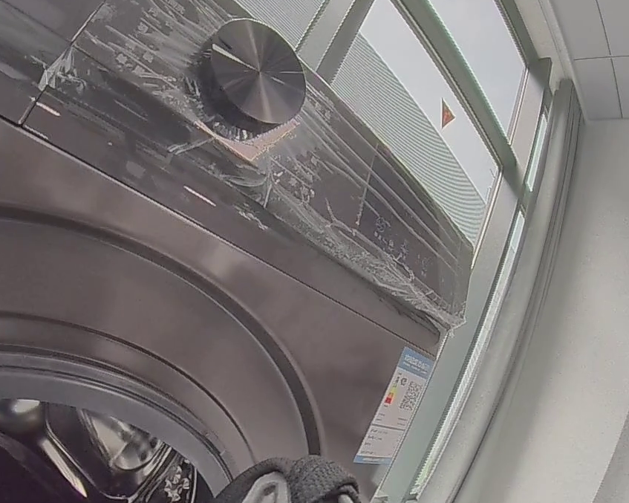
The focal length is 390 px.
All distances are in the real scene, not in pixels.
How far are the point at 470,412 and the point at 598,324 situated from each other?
90.0 cm

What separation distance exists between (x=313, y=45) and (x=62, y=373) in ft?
3.765

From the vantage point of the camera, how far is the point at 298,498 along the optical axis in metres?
0.074

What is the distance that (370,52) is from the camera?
1.284 metres

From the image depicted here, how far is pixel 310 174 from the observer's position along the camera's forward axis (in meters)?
0.222

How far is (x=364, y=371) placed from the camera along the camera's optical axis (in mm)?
289

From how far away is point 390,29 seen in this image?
1.348 m

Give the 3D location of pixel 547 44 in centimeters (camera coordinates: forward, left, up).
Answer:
(214.1, -152.3, 135.2)

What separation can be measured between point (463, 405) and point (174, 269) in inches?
82.94

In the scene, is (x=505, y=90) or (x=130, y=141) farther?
(x=505, y=90)

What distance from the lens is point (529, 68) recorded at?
7.453 feet

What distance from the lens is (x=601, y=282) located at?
6.447 ft

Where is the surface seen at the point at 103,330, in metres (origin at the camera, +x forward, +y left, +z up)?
(0.173, 0.105, -0.039)

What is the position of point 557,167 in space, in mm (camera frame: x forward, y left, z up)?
(2168, -1511, 534)

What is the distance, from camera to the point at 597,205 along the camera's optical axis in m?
2.154

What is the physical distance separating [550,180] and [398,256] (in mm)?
2385

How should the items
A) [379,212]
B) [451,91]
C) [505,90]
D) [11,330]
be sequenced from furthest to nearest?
[505,90] > [451,91] > [379,212] > [11,330]

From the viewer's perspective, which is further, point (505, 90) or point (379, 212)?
point (505, 90)

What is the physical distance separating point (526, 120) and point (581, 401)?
66.57 inches

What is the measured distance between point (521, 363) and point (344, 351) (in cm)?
214.6

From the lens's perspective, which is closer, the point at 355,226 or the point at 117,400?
the point at 117,400

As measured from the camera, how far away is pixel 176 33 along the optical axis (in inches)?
6.40

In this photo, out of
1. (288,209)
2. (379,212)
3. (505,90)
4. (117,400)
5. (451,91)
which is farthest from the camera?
(505,90)
